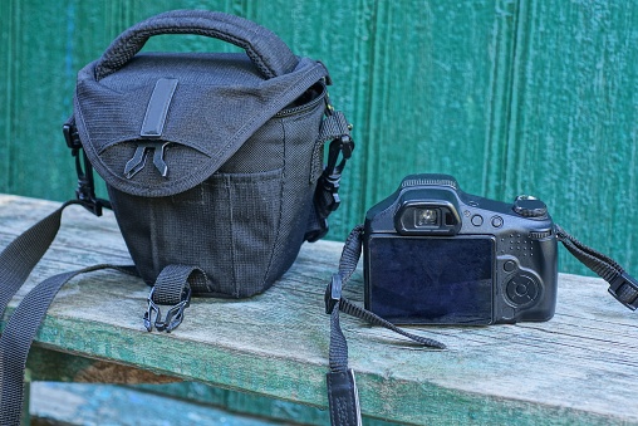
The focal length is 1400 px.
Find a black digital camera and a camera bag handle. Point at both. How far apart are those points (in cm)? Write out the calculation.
Black digital camera: at (459, 258), depth ≈ 89.3 cm
Camera bag handle: at (201, 25), depth ≈ 93.8 cm
Gap in the image plane ≈ 22.9 cm
Depth gap = 93.8 - 89.3 = 4.5 cm
Distance = √(gap in the image plane² + depth gap²) = √(22.9² + 4.5²) = 23.3 cm
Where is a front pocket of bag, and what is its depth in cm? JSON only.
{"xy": [207, 230], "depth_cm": 92.8}
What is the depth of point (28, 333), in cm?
92.5
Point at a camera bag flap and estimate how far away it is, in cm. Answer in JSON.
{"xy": [185, 102], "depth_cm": 91.7}
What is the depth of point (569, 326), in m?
0.927
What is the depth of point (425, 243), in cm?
89.2
